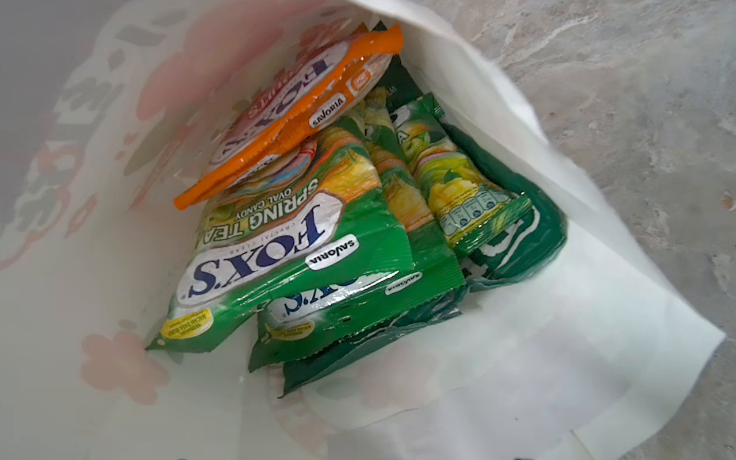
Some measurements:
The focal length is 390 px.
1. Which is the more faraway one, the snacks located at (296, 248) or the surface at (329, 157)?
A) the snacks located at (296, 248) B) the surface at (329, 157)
B
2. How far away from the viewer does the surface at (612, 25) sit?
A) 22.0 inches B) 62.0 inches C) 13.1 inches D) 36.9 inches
C
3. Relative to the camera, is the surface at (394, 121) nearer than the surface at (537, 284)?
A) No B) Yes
A
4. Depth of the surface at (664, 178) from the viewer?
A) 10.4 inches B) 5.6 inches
A
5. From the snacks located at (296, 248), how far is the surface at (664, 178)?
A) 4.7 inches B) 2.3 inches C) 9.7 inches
C
